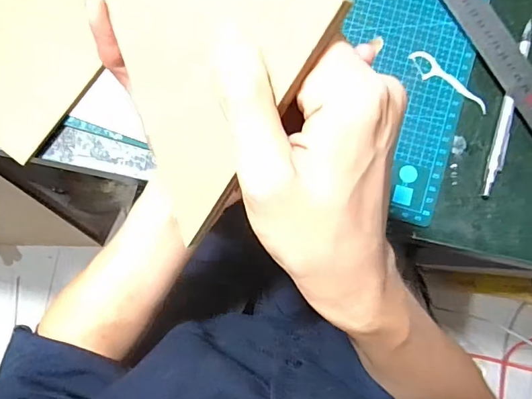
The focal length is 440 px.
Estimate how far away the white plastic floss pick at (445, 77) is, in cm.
34.2
